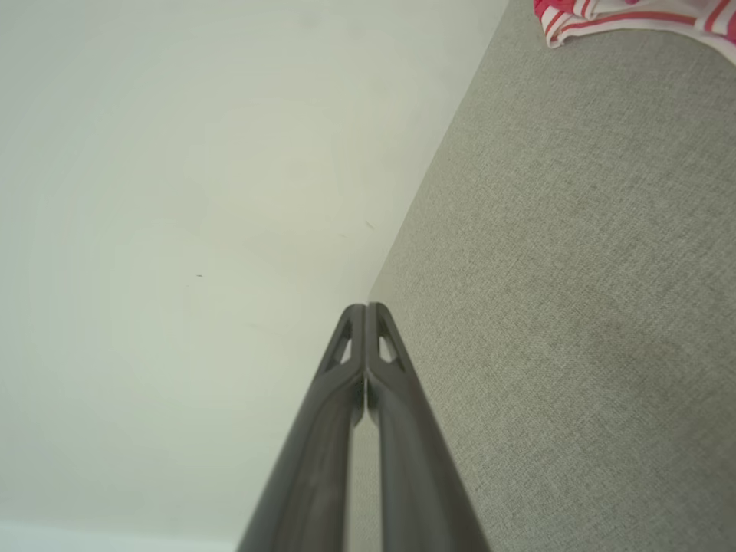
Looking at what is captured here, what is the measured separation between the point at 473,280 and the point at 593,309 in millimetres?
110

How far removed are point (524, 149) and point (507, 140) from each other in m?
0.029

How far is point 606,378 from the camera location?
162mm

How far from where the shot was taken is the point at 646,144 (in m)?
0.179

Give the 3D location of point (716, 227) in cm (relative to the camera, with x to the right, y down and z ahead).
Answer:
(13.6, -1.9, 14.0)

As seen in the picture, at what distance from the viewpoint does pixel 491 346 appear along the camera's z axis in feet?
0.777

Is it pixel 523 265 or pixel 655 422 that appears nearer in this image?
pixel 655 422

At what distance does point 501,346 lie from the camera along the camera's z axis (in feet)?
0.755

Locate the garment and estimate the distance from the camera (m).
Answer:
[701,27], 0.159 m

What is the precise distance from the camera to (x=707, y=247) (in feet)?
0.462

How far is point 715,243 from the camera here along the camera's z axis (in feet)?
0.454

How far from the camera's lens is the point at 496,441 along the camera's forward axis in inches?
8.20

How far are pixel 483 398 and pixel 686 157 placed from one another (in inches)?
6.34

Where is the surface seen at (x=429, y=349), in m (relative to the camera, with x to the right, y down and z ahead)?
(0.052, 0.062, 0.309)

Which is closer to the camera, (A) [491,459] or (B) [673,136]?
(B) [673,136]

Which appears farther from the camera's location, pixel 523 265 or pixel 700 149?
pixel 523 265

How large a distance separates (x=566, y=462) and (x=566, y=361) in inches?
1.91

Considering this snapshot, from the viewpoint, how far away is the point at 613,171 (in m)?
0.192
